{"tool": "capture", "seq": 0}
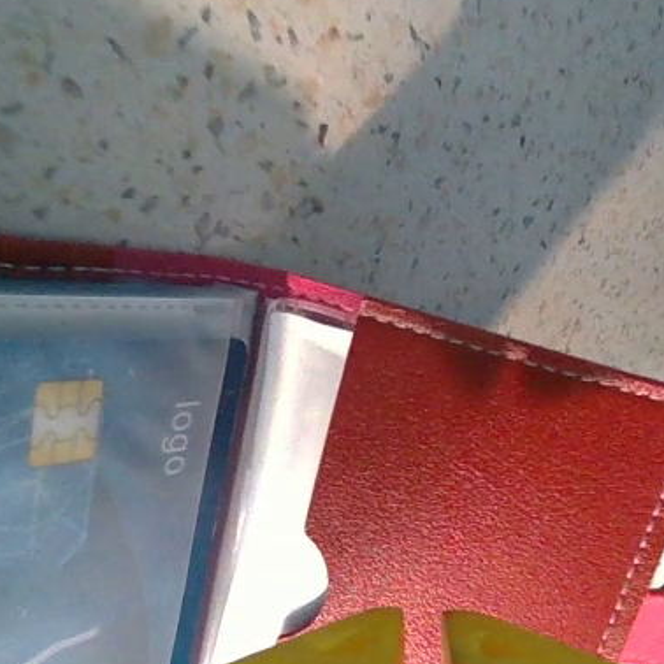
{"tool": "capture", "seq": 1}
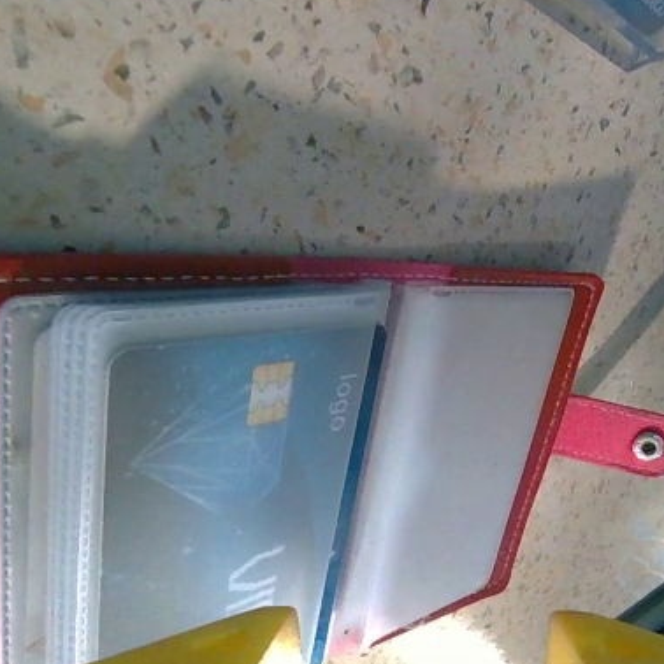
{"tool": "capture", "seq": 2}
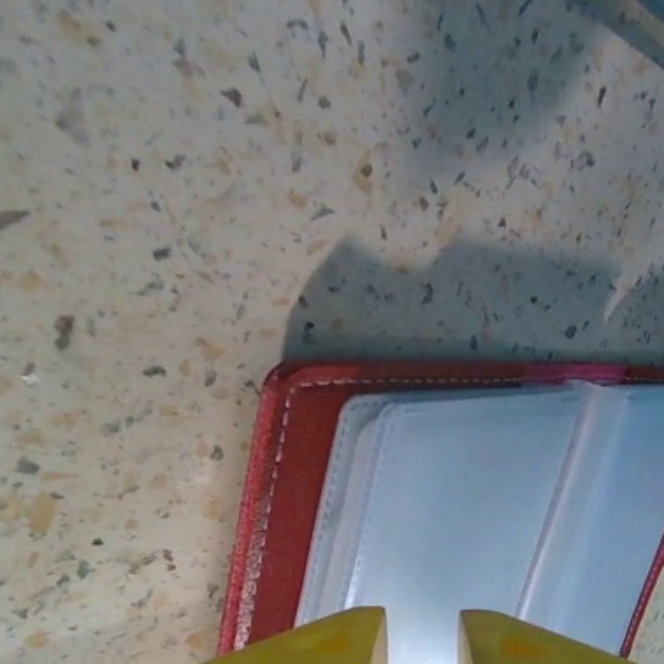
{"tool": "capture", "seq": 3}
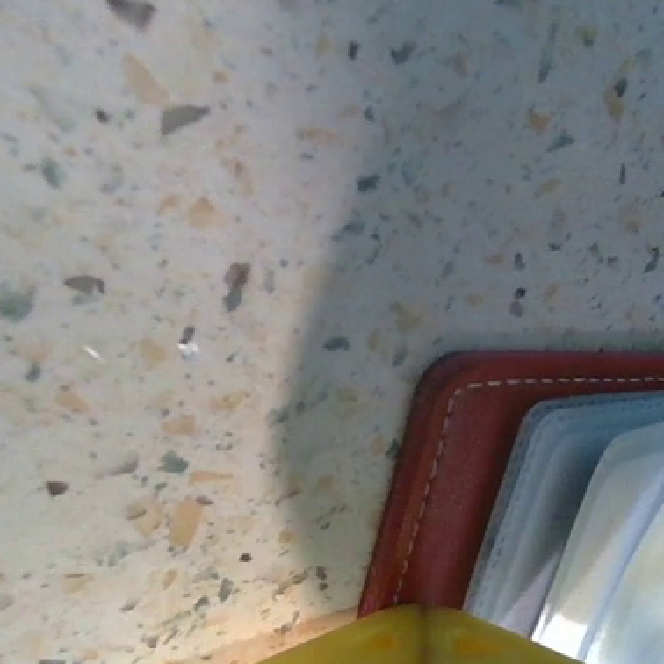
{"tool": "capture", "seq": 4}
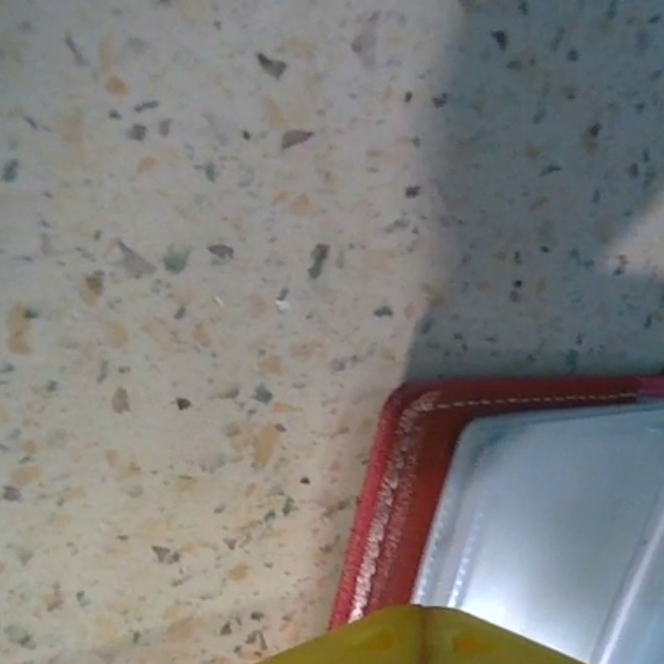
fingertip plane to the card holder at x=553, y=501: 0.030 m
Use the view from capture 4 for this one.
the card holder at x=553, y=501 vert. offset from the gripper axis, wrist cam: Up: 0.003 m
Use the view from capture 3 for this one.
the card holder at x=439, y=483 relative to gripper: Right: 0.002 m, up: 0.025 m and forward: 0.002 m
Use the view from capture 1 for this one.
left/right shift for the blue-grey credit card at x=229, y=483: Left: 0.033 m
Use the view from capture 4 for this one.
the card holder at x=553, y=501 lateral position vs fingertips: Right: 0.023 m
